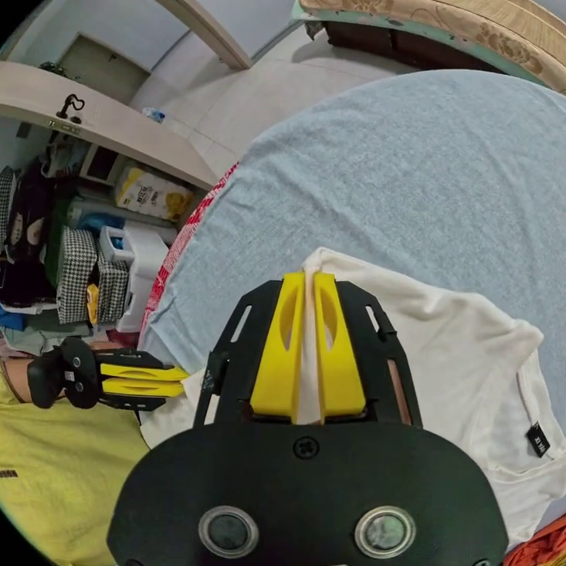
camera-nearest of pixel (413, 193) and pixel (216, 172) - Pixel (413, 193)
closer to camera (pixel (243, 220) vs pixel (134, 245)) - Pixel (243, 220)
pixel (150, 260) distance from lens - 1160 millimetres
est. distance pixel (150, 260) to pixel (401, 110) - 1346 millimetres
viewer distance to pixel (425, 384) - 167 millimetres
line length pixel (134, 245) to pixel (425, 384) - 1455 millimetres
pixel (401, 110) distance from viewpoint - 182 millimetres
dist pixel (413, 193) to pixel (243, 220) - 202 millimetres
